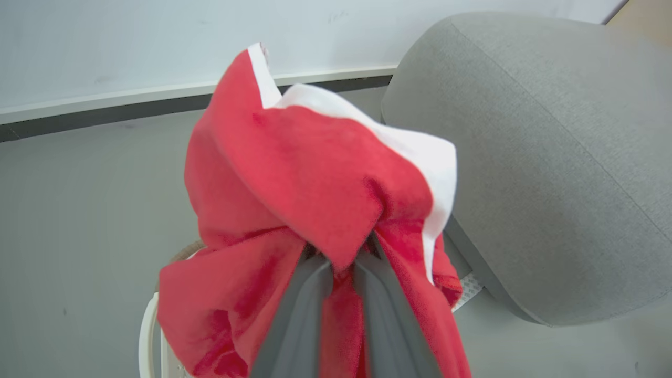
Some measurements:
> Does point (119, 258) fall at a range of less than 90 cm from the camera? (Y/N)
Y
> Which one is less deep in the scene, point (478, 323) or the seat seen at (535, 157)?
The seat seen at (535, 157)
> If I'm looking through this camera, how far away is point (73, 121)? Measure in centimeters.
48.8 cm
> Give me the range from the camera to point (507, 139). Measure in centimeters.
37.5 cm
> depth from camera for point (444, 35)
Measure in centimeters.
43.4 cm
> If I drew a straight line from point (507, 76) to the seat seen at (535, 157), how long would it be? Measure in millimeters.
128 mm
